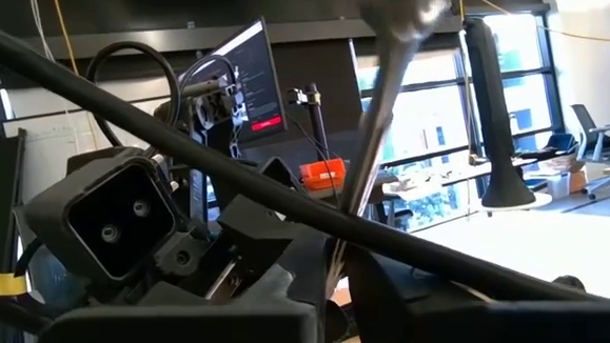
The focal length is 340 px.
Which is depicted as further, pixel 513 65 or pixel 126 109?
pixel 513 65

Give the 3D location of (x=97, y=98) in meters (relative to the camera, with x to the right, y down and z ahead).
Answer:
(-0.045, -0.016, 0.074)

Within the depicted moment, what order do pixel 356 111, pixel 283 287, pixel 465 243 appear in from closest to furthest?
pixel 283 287
pixel 465 243
pixel 356 111

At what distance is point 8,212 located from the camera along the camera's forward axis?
6.785 feet

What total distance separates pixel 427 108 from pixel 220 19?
226.6 centimetres

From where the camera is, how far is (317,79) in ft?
10.537

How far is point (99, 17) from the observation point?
8.941 feet

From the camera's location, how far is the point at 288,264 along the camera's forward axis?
7.3 centimetres

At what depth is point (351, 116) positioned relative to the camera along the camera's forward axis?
326.9 centimetres

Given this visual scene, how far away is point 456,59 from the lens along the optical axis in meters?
3.757

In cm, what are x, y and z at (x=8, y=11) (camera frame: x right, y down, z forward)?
(-217.8, -118.0, 249.9)

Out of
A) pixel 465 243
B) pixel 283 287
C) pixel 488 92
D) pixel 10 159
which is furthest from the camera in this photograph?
pixel 10 159

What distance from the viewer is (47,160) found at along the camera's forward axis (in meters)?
2.368

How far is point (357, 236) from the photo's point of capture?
0.243ft

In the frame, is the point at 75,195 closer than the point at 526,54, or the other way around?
the point at 75,195

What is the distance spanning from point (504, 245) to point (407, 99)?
3016mm

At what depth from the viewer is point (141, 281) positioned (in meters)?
0.162

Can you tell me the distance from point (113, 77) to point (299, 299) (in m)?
3.128

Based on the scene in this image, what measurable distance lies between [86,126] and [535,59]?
15.599 ft

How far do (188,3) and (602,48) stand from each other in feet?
13.827

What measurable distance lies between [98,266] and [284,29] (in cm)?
329.1

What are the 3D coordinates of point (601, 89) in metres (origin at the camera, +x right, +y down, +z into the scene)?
(3.185, -0.878, 3.635)
